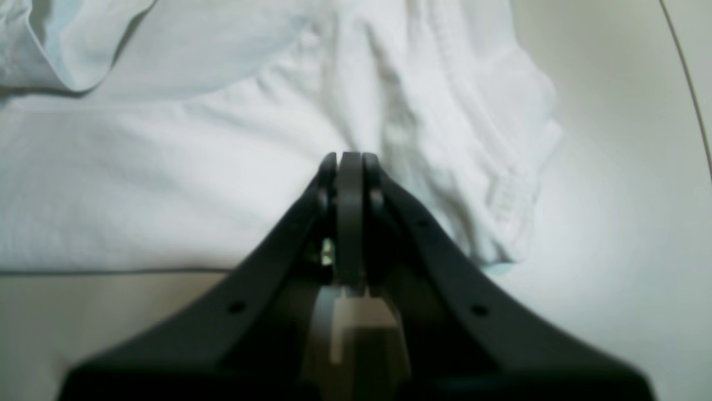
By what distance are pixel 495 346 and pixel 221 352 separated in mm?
44

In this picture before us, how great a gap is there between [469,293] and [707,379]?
133mm

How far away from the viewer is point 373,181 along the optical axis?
0.094 meters

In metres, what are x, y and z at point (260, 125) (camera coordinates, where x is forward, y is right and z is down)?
(0.127, -0.040, -0.031)

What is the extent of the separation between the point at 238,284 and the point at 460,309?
0.145ft

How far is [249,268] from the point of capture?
0.221 ft

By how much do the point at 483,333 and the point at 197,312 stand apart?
0.051 meters

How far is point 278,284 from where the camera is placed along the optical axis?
6.3 cm

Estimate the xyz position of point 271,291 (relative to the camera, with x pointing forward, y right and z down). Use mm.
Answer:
(61, -17, 18)

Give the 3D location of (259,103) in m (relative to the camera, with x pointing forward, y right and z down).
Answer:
(0.128, -0.041, -0.041)

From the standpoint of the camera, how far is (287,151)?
0.409ft

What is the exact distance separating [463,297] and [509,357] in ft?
0.044

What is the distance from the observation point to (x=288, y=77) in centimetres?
12.9

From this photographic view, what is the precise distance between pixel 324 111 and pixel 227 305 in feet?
0.291

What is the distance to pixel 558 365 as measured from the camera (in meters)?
0.046

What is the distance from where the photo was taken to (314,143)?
0.124 meters

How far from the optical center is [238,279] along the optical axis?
0.211ft

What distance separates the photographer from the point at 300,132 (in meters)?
0.126
